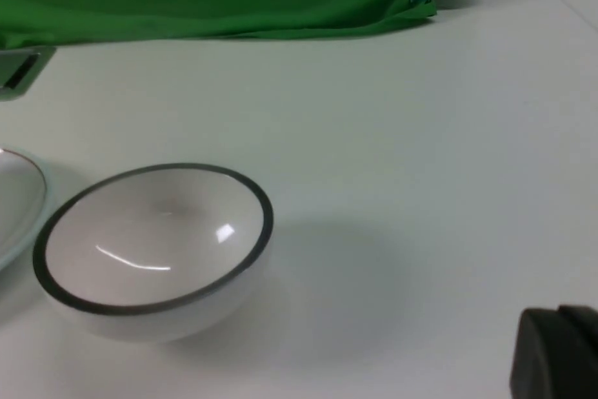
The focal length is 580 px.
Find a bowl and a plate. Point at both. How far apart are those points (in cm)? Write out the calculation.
Bowl: pixel (153, 245), depth ≈ 32.4 cm
Plate: pixel (9, 206), depth ≈ 38.1 cm
Offset across the image ≈ 11.3 cm
Depth offset = 38.1 - 32.4 = 5.7 cm
Distance = √(offset across the image² + depth offset²) = √(11.3² + 5.7²) = 12.7 cm
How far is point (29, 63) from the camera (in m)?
0.581
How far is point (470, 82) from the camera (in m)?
0.530
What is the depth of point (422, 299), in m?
0.321
